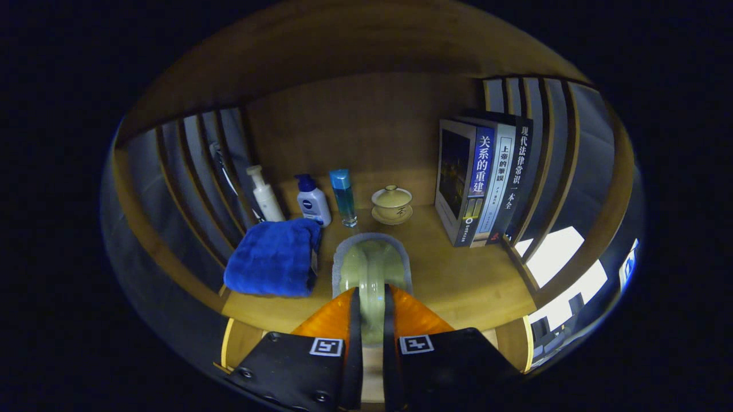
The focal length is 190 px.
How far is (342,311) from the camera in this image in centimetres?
9.6

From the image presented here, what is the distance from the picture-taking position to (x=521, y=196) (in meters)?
0.245

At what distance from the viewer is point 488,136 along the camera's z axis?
0.199 m

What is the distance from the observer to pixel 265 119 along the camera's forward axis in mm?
338

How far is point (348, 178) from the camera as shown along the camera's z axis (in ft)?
1.194

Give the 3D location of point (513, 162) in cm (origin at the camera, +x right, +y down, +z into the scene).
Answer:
(21.5, -8.9, 21.3)

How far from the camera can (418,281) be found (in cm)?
28.2

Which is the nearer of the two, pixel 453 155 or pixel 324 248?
pixel 453 155

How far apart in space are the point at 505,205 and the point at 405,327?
0.967ft

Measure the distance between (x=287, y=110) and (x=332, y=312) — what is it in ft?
1.451

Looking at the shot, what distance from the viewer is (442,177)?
0.387 m

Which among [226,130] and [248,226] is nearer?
[226,130]

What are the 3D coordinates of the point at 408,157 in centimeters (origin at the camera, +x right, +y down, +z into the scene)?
(8.5, -14.7, 40.7)

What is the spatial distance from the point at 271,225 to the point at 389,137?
0.341 m

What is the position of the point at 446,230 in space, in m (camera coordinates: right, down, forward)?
(0.163, 0.041, 0.381)

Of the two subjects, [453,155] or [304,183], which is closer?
[453,155]

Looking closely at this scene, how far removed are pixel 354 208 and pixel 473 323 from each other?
35.3 cm

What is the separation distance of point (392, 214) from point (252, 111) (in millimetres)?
443

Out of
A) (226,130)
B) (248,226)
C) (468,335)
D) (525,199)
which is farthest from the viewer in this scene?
(248,226)

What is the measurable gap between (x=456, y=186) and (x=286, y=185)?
0.407m

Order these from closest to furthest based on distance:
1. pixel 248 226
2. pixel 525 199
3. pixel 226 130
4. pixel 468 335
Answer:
pixel 468 335
pixel 525 199
pixel 226 130
pixel 248 226

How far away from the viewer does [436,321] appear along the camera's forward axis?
0.078 metres

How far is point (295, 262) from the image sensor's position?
0.874 ft
